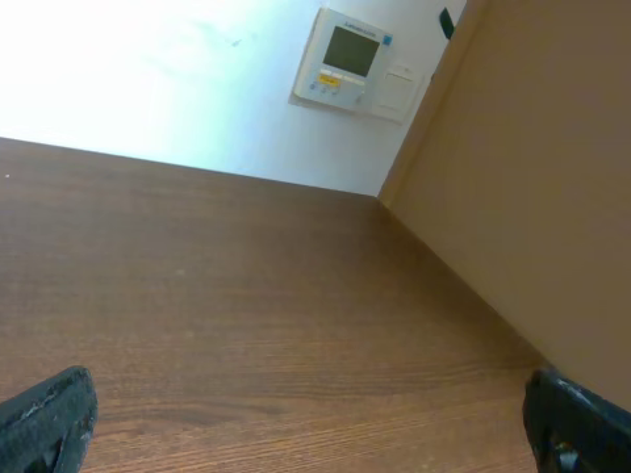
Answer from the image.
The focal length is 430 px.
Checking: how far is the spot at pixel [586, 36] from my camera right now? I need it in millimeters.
~528 millimeters.
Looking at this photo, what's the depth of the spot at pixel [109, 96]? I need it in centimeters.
~53.1 centimeters.
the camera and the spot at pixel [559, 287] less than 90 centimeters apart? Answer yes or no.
Yes.
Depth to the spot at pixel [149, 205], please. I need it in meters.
~0.494 meters.
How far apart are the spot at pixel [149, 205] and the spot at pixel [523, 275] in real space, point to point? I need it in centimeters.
~48.2 centimeters.
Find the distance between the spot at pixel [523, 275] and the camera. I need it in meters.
~0.566 meters.
